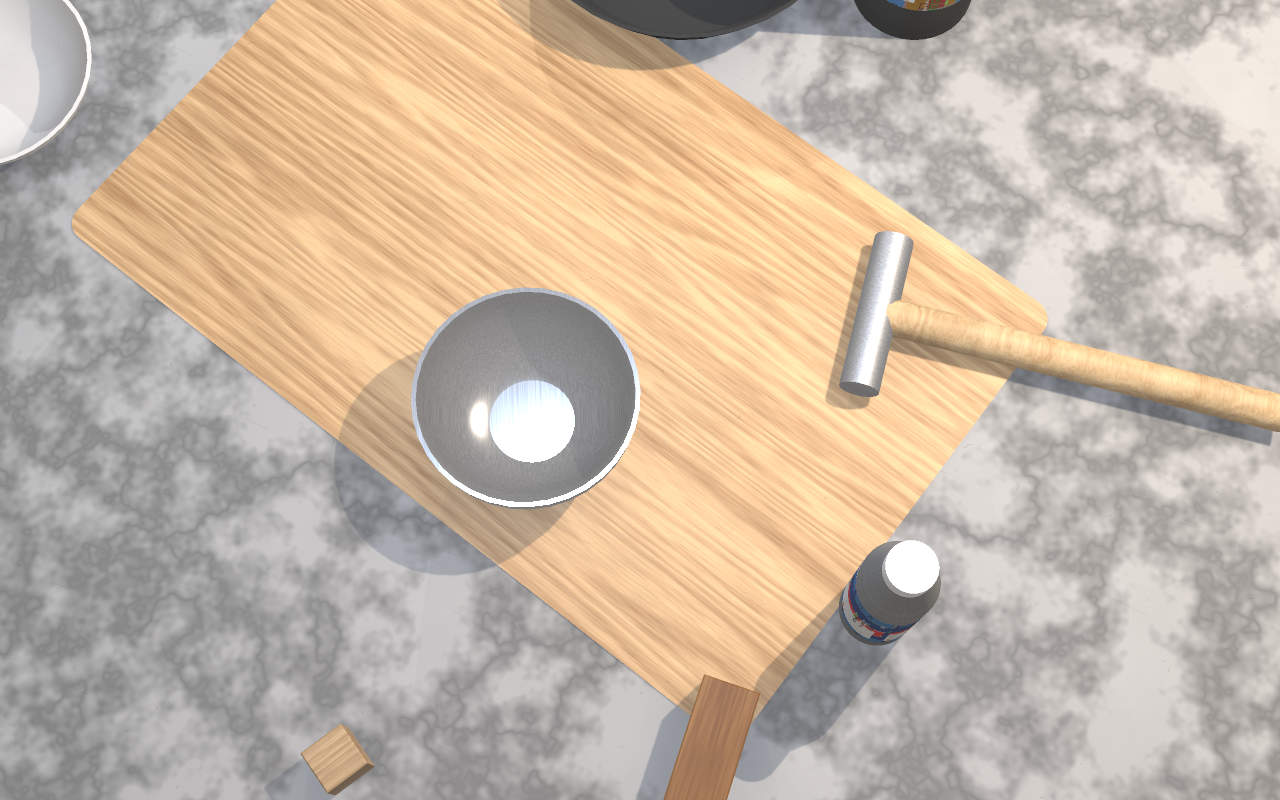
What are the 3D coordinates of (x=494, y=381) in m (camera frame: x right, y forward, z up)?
(-0.097, 1.056, 0.012)

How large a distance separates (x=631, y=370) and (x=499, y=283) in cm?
13.6

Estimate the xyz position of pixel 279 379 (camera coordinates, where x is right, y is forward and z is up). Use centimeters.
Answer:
(-24.2, 106.3, 1.4)

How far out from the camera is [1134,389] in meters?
1.040

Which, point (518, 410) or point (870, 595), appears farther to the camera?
point (518, 410)

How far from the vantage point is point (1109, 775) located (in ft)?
3.244

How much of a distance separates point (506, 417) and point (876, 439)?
24.6 centimetres

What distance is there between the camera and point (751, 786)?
0.987 m

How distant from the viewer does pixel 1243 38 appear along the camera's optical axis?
113.7 centimetres

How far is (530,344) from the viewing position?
1.053 metres

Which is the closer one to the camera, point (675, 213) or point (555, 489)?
point (555, 489)

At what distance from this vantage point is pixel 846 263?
1.086 meters

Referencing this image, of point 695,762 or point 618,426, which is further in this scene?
point 618,426

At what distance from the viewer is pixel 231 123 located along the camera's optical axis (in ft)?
3.667

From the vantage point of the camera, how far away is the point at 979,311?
1.076 m

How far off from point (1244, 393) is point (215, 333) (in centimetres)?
68.4

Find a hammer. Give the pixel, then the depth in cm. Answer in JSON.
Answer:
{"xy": [1023, 350], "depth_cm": 104.2}

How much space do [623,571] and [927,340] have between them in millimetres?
253

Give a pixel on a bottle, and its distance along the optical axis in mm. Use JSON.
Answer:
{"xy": [890, 592], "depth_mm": 896}
